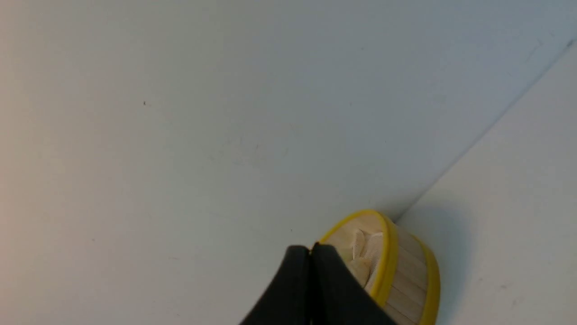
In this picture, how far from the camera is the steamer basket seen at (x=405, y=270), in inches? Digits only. 17
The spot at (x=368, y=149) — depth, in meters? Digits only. 0.57
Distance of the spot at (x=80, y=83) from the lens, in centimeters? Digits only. 56
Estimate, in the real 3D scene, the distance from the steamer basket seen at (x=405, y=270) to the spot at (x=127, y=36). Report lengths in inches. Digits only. 17
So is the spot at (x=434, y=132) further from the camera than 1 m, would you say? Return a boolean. false
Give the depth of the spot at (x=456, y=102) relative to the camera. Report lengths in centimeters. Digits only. 53
